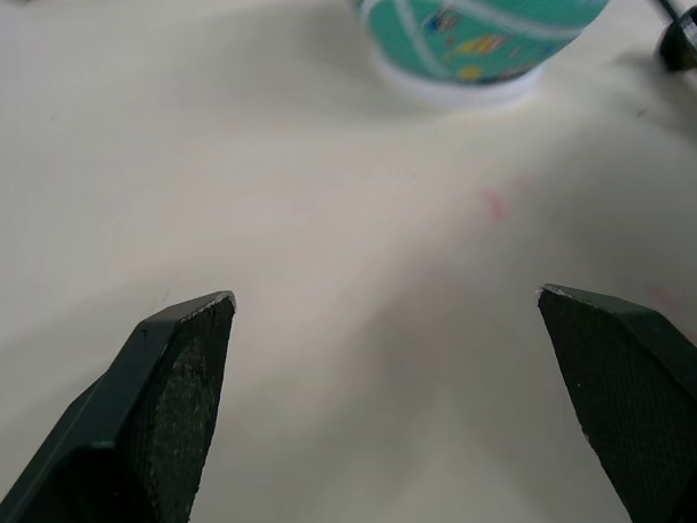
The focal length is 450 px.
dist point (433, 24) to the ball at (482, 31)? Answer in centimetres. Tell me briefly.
Best guess: 2.5 cm.
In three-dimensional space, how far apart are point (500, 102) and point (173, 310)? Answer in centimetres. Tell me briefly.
Roughly 23.6 cm in a straight line.
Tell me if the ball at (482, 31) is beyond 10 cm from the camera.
Yes
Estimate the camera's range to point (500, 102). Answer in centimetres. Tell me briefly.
Approximately 25.9 cm.
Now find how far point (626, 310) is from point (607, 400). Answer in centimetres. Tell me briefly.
Around 1.6 cm.
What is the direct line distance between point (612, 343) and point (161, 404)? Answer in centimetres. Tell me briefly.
roughly 7.3 cm
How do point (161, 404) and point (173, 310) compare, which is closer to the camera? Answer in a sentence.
Point (161, 404) is the nearer one.
